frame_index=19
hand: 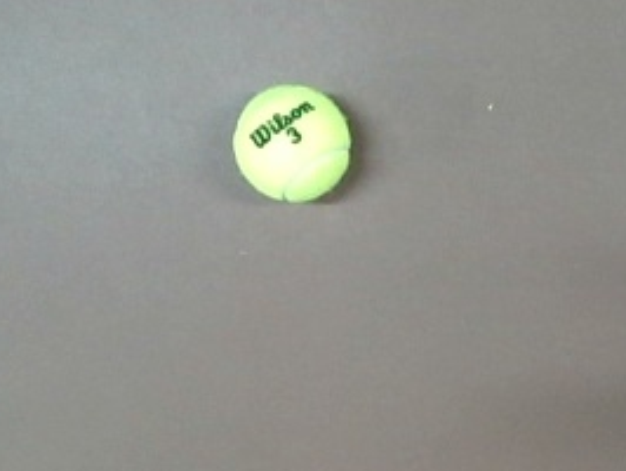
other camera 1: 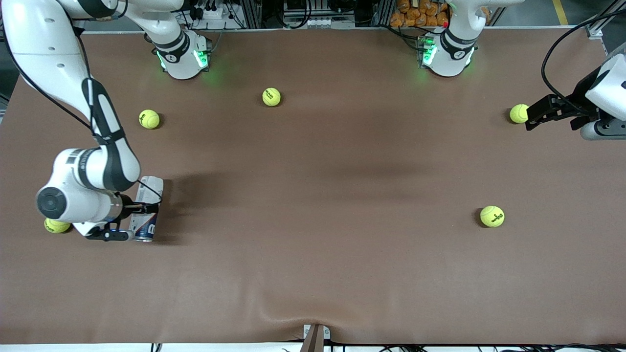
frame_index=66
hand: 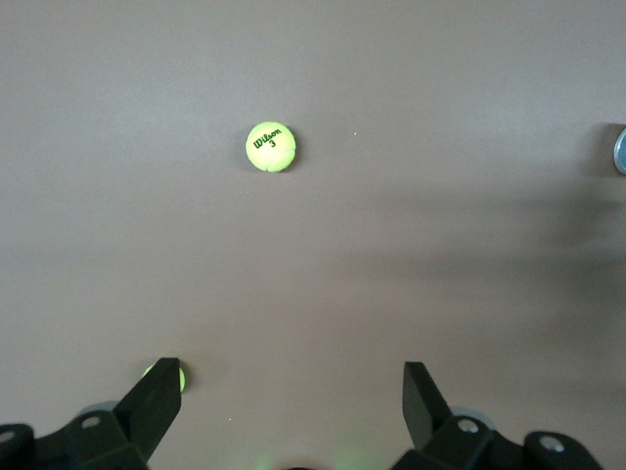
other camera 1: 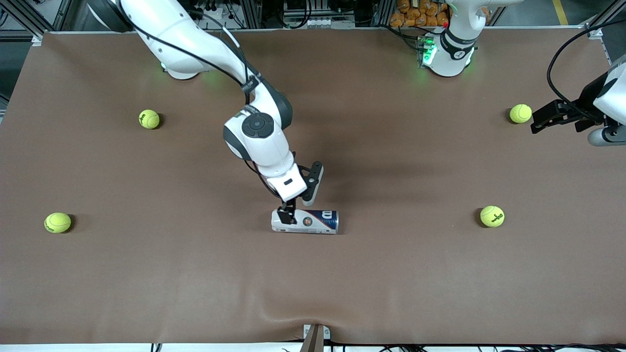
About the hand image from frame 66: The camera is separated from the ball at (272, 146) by 507 mm.
